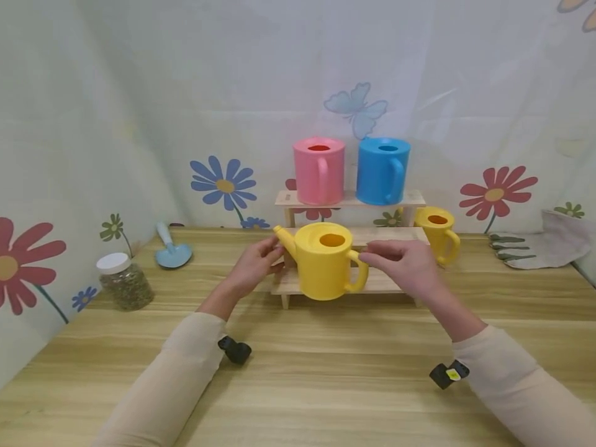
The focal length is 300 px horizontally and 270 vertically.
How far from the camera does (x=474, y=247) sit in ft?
2.236

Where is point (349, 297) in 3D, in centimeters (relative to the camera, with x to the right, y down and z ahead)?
(10.2, 16.2, 59.1)

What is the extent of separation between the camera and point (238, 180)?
28.95 inches

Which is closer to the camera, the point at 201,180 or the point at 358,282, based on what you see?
the point at 358,282

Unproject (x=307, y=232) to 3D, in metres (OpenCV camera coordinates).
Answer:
(0.017, 0.015, 0.497)

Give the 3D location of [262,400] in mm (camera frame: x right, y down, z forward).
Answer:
(-49, 271, 431)

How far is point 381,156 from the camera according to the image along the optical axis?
0.527 meters

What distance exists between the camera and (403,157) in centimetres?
53.1

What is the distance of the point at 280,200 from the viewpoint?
1.998 ft

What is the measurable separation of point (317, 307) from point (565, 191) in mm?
648

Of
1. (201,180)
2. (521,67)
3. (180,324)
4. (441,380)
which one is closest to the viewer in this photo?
(441,380)

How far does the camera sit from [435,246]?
0.598 m

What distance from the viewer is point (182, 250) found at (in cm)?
75.8

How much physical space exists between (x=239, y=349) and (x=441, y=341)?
1.034 ft

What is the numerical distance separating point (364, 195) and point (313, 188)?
10.6 cm

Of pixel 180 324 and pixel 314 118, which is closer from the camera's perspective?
pixel 180 324

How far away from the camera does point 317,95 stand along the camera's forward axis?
595 mm

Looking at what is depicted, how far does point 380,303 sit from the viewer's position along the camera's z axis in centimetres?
56.5

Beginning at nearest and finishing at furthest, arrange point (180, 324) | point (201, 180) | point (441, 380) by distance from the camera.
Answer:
1. point (441, 380)
2. point (180, 324)
3. point (201, 180)

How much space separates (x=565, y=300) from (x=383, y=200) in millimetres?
412

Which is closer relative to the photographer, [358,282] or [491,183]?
[358,282]

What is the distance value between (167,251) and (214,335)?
0.386 meters

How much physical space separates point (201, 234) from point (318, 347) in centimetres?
50.0
